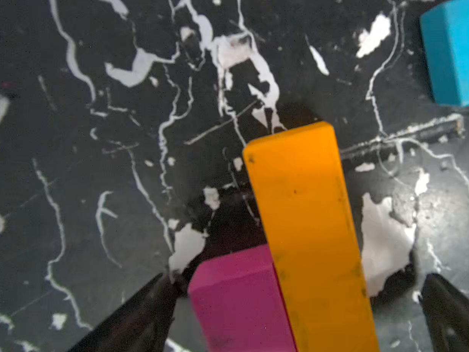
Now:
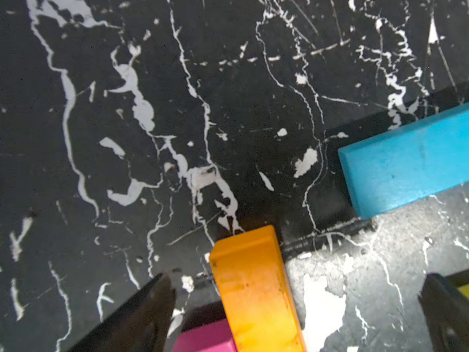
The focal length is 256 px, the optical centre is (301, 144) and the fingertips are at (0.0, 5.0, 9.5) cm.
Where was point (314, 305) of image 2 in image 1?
[374, 235]
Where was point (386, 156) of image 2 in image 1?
out of view
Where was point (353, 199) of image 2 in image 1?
[443, 84]
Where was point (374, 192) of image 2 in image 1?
out of view
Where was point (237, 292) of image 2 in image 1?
[282, 201]
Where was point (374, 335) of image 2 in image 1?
[448, 277]
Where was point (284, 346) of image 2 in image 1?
[341, 277]
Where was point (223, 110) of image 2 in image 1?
out of view
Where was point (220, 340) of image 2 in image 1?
[255, 268]
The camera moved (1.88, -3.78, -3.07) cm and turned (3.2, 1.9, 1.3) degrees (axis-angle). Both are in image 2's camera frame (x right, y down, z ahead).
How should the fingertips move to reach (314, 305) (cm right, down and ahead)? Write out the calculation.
In image 1: (374, 235)
Lens distortion: small, but non-square pixels can throw off triangulation
Estimated depth ~ 12.7 cm
Right of the camera ~ 0.7 cm
Down from the camera ~ 7.5 cm
Offset = (right, down, depth) - fingertips = (0.7, 7.5, 12.7) - (0.0, 5.0, 9.5) = (0.7, 2.5, 3.2) cm
Would closing now pinch that exact spot? no
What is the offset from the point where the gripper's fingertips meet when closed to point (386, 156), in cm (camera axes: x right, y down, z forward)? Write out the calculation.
In image 1: out of view, so can't triangulate
Estimated depth ~ 10.7 cm
Right of the camera = (x - centre x) * depth / focal length = (386 - 301) * 10.7 / 256 = 3.6 cm
Down from the camera = (y - centre y) * depth / focal length = (156 - 144) * 10.7 / 256 = 0.5 cm
Offset = (right, down, depth) - fingertips = (3.6, 0.5, 10.7) - (0.0, 5.0, 9.5) = (3.6, -4.5, 1.2) cm
Would closing now pinch that exact spot? no
